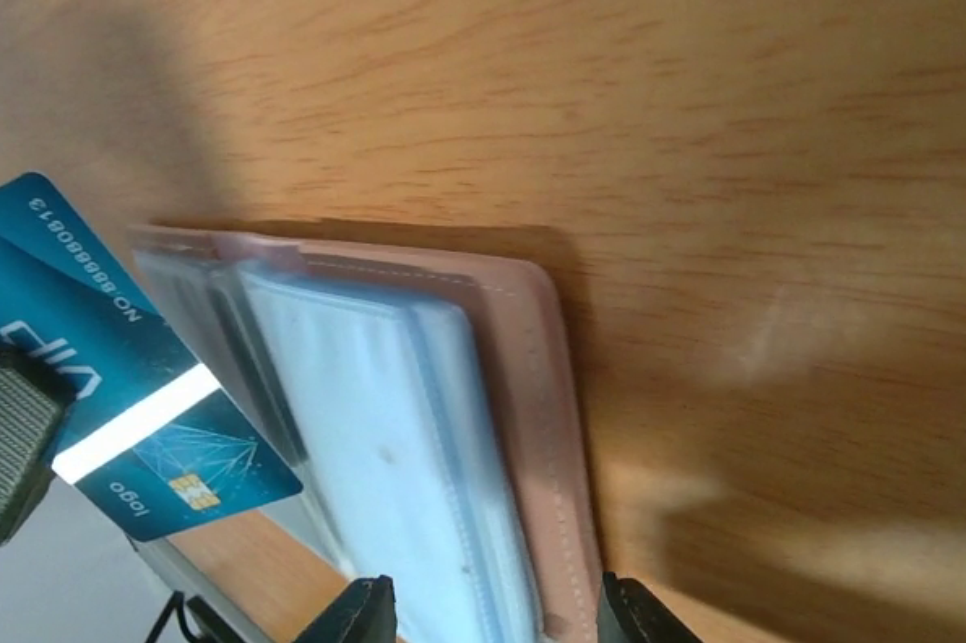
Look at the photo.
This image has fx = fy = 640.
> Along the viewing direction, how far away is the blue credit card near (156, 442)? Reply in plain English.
Roughly 14.4 centimeters.
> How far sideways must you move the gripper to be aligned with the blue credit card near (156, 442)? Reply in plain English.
Probably 7.7 centimeters left.
